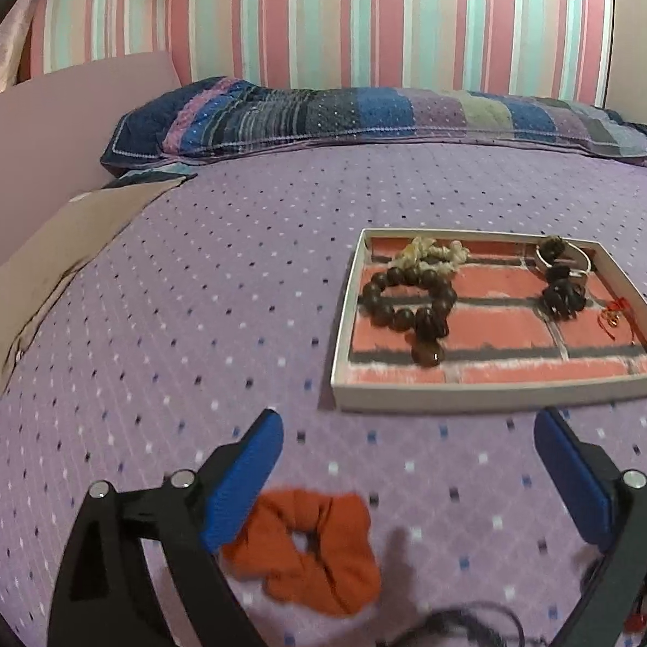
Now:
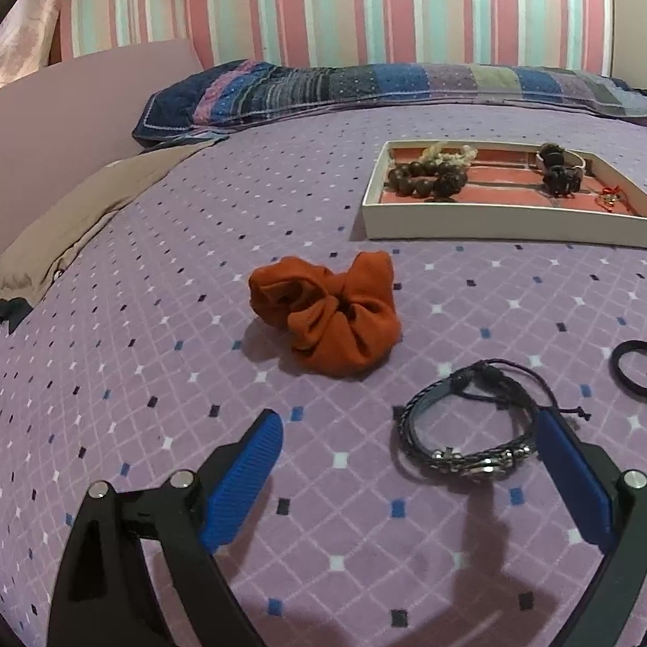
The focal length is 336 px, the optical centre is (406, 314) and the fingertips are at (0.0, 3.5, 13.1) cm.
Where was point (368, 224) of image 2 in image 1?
[340, 397]
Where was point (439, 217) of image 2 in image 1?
[423, 396]
